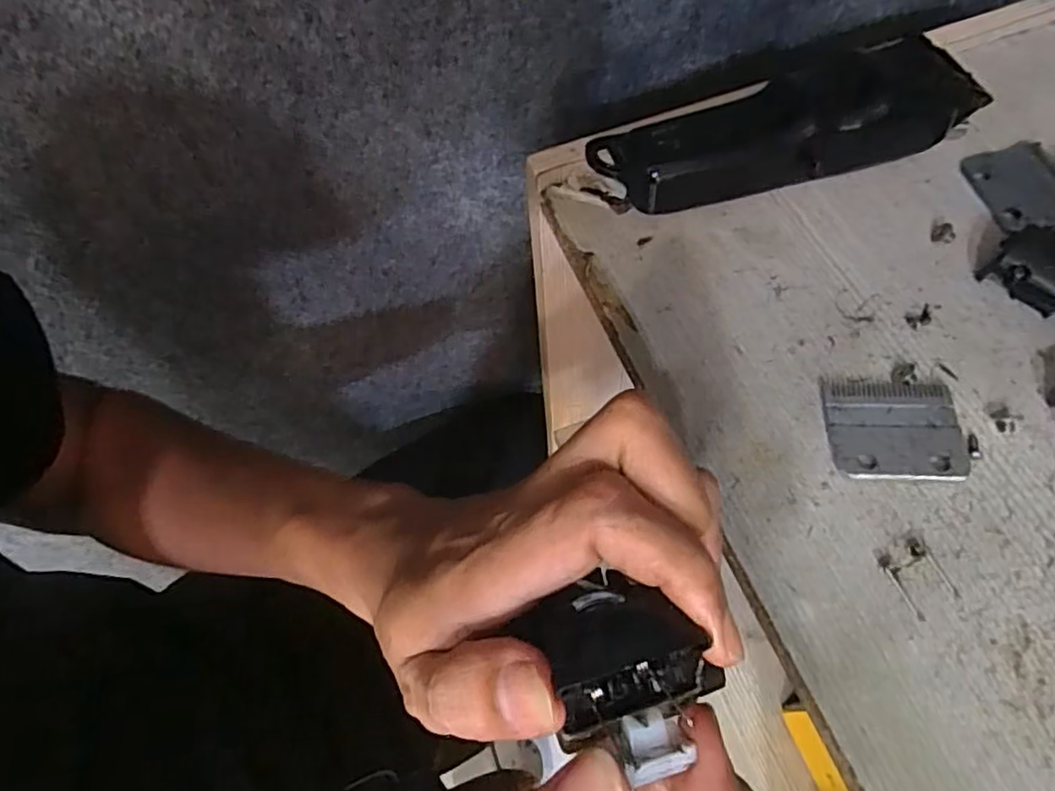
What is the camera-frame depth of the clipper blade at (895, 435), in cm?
23.8
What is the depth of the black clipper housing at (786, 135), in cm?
28.5
